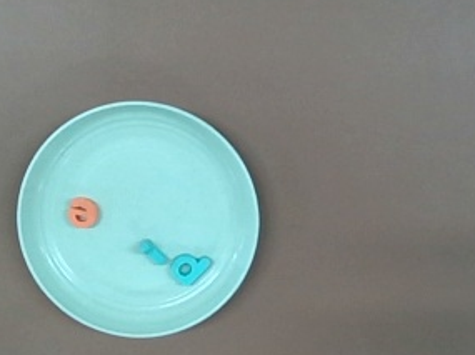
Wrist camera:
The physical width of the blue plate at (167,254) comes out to 198 mm.
